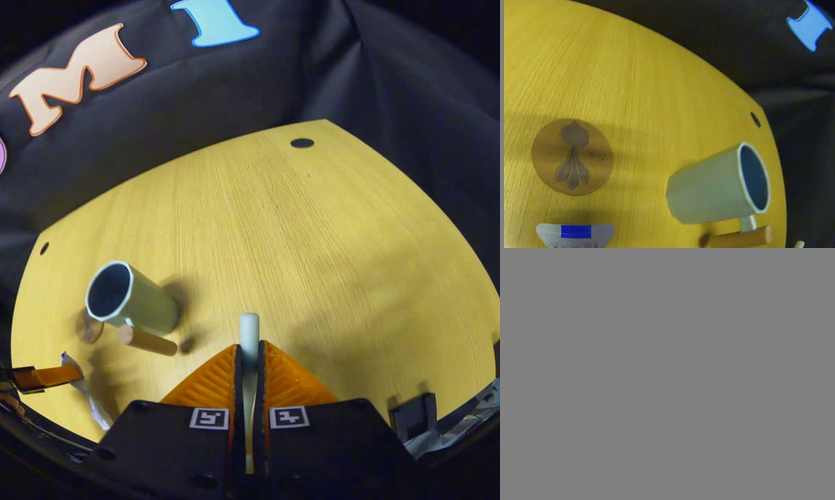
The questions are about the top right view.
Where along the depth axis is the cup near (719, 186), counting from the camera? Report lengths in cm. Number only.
19.0
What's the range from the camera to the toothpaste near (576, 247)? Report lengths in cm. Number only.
9.8
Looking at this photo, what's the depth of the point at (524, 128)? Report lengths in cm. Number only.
16.4
